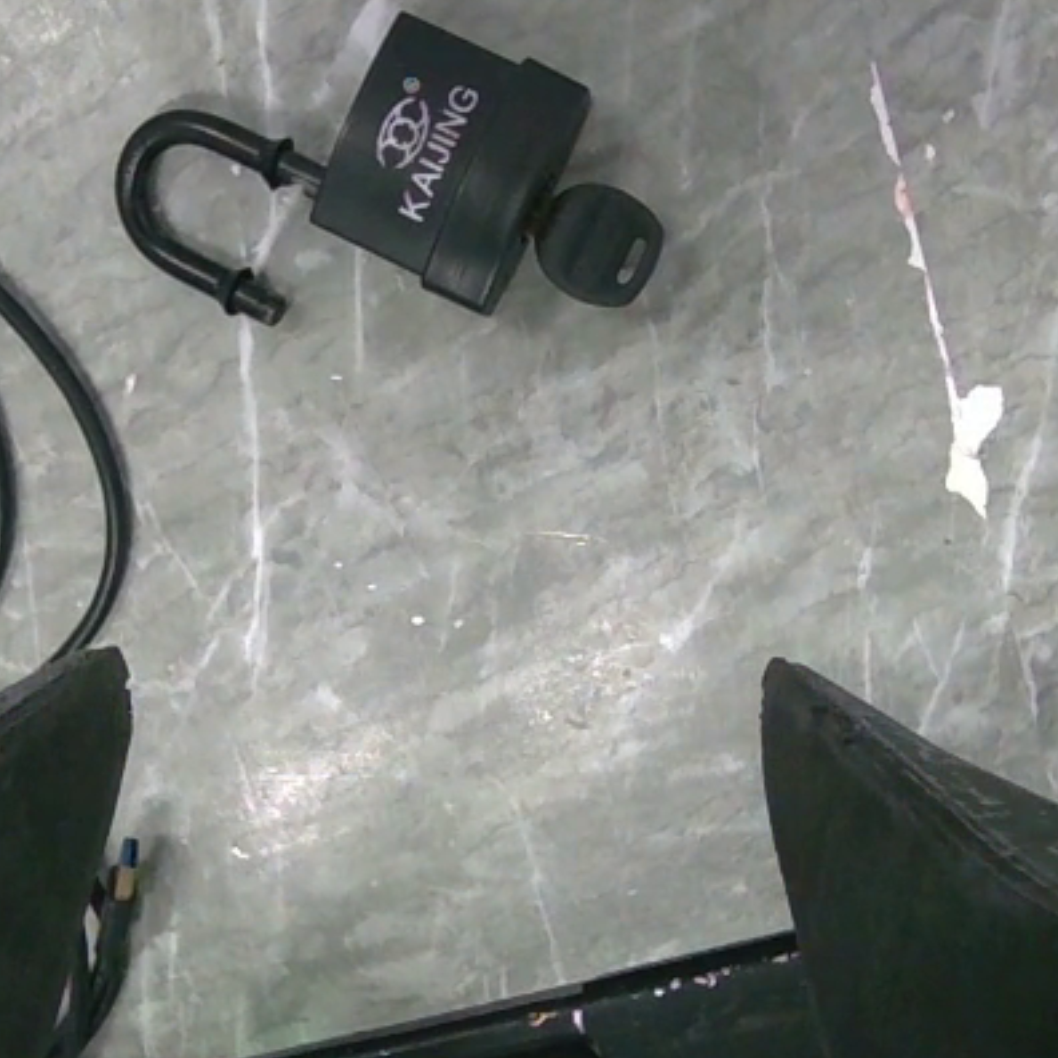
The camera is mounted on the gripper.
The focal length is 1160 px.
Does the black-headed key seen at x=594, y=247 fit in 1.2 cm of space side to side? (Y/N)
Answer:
N
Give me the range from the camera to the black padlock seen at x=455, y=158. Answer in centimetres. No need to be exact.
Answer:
approximately 26 cm
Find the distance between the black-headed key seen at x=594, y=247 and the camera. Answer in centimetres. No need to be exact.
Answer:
approximately 27 cm
